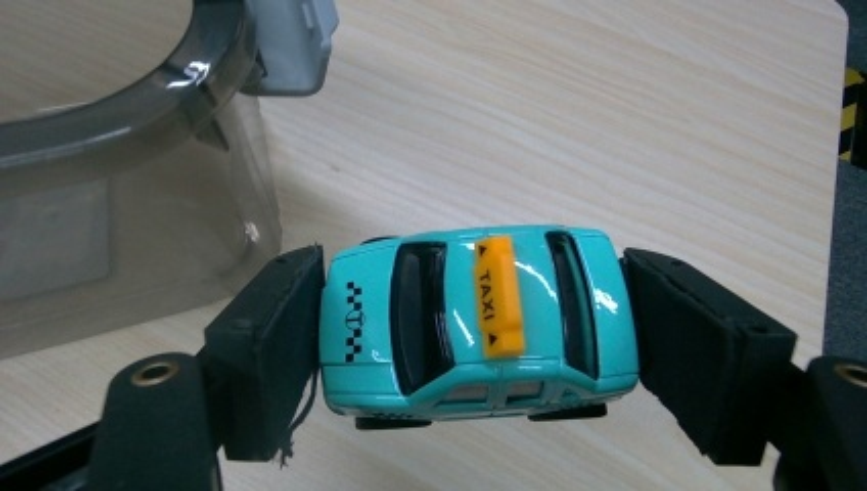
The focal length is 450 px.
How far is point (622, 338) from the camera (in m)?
0.078
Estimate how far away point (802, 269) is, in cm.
22.6
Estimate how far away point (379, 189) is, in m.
0.229
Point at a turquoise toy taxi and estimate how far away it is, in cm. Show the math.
Pixel: (475, 324)
Opposite edges: (320, 332), (630, 313)
Size in pixels = sqrt((630 - 320)^2 + (332 - 313)^2) = 311 px
Real size ≈ 5.6 cm
Depth = focal length * real size / size in pixels = 450 * 5.6 / 311 = 8.1 cm
